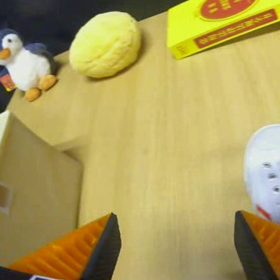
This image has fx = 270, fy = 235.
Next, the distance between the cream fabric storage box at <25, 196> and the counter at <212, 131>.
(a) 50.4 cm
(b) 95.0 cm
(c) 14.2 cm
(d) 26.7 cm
d
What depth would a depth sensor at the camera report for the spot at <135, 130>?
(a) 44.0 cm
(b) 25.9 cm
a
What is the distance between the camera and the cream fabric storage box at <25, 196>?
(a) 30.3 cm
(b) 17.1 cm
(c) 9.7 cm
a
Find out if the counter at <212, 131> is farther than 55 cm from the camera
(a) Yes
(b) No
b
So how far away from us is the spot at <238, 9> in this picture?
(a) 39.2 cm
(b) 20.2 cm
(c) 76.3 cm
a
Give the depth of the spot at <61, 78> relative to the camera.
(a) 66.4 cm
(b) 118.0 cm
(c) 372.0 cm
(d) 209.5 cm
a
